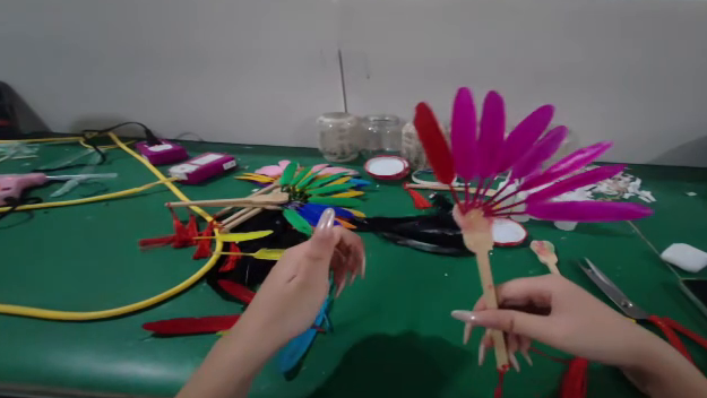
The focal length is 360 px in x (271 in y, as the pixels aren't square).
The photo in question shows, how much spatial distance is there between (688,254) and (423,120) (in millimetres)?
439

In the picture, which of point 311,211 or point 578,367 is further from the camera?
point 311,211

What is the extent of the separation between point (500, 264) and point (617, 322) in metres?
0.21

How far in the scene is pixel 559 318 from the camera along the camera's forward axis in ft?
0.73

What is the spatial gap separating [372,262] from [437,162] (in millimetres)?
244

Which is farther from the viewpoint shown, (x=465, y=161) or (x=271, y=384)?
(x=271, y=384)

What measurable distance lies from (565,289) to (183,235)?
461mm

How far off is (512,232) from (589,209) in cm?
25.2

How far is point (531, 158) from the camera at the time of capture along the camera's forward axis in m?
0.24

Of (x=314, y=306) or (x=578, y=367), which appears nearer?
(x=314, y=306)

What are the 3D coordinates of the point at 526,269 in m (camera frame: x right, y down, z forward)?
(0.208, 0.112, 0.408)

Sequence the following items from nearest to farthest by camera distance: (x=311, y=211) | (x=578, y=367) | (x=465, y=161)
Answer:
(x=465, y=161)
(x=578, y=367)
(x=311, y=211)

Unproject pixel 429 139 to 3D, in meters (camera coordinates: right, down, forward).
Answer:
(0.052, -0.054, 0.232)

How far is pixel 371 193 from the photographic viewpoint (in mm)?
597

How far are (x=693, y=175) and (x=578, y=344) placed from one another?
2.287ft

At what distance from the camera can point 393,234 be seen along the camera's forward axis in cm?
49.0

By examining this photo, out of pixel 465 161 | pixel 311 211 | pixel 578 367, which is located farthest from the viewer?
pixel 311 211

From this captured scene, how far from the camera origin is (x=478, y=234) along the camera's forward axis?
0.828 ft

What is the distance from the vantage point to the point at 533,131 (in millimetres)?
238

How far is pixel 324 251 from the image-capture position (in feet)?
0.81

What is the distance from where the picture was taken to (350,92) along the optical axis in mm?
687

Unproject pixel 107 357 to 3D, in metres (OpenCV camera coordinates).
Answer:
(-0.229, 0.198, 0.408)

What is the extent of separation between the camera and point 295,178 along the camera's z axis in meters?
0.61
